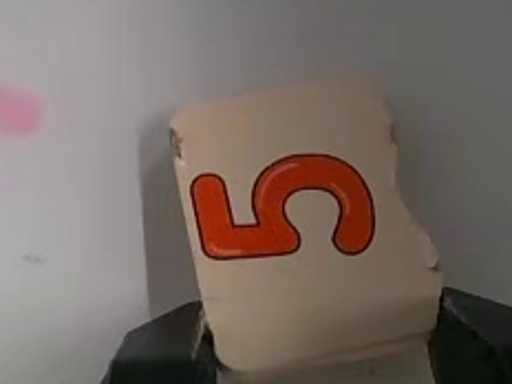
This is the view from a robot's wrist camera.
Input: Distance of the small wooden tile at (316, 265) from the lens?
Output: Maybe 0.098 m.
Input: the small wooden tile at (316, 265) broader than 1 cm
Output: Yes
